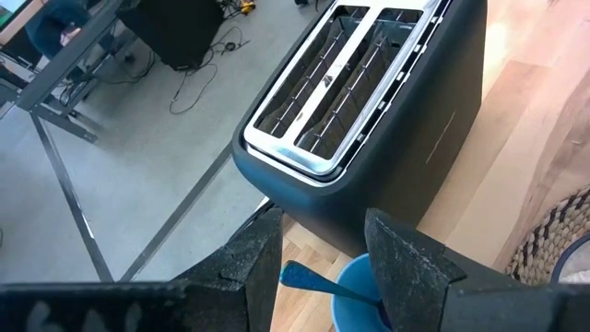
Where in the image can you see the small blue cup? It may not be in the frame, in which case answer "n/a".

x=348, y=314

Compare the depth of the toaster at x=370, y=120 and the surface at x=533, y=27. Which is farther? It may not be in the frame, in which case answer "n/a".

the surface at x=533, y=27

At which pixel can you see the blue spoon handle, and how far away, in centimetres? It may not be in the frame, in which case answer "n/a".

x=317, y=282, 21.8 cm

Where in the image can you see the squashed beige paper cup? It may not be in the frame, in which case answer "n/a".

n/a

The surface at x=131, y=114 is how far from the surface at x=287, y=87? In centimetres, please.

259.4 cm

